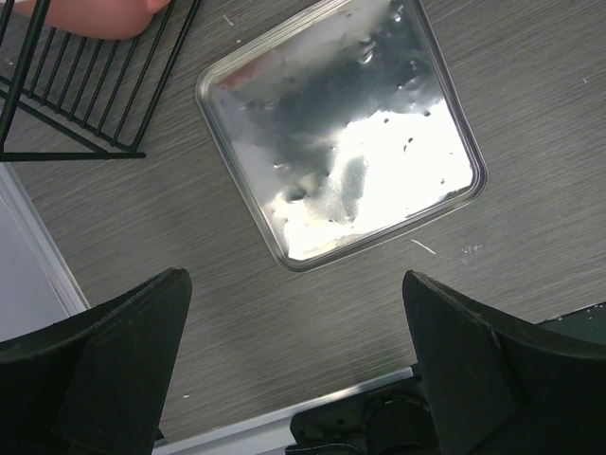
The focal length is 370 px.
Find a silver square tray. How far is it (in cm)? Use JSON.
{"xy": [335, 118], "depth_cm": 29.9}
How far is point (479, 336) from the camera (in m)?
0.09
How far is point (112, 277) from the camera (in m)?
0.35
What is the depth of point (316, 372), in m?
0.35
